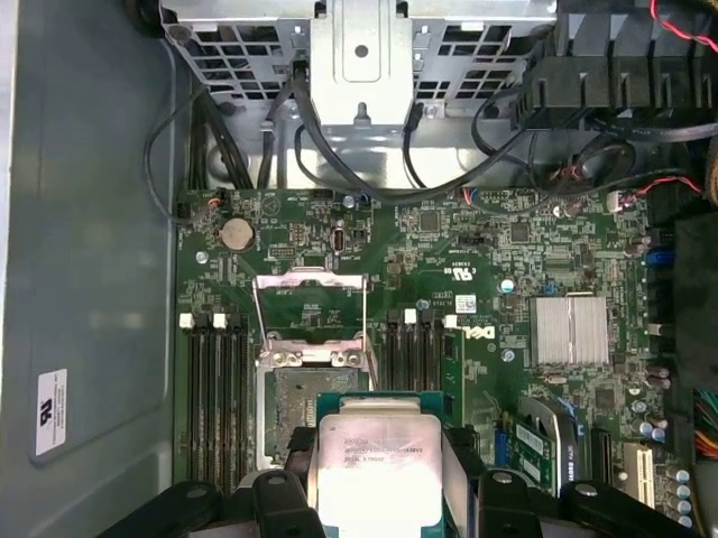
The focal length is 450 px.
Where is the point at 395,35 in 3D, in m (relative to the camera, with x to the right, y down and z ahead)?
(0.019, -0.113, 0.210)

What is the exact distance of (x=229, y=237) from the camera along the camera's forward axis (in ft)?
0.919

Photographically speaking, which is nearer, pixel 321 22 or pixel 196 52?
pixel 321 22

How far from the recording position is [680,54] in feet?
0.717

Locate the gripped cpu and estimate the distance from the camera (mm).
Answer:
(376, 464), 153 mm

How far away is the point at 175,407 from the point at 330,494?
16.3cm

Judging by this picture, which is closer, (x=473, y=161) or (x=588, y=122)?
(x=588, y=122)

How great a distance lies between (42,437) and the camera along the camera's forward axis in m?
0.166

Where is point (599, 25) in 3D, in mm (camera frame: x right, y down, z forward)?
(117, -120, 211)

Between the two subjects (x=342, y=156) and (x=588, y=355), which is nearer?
(x=588, y=355)

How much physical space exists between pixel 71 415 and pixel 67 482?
27 mm

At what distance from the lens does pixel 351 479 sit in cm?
15.3

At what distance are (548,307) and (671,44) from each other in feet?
0.493

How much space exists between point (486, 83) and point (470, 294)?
13.2 centimetres

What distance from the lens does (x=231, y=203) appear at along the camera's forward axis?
0.287 meters

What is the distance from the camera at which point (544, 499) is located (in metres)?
0.110

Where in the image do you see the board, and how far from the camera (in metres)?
(494, 304), 0.283 metres

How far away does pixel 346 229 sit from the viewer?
0.938 feet

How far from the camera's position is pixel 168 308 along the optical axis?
0.276 m
